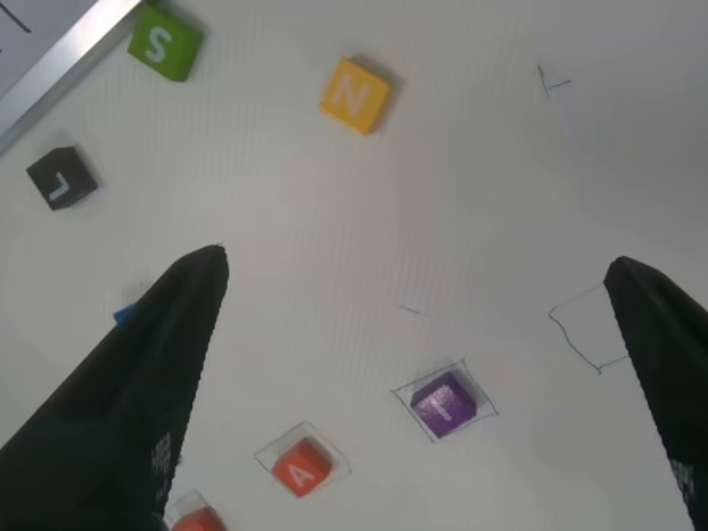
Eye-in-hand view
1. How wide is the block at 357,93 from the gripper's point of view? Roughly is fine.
3 centimeters.
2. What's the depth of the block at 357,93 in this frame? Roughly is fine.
27 centimeters.
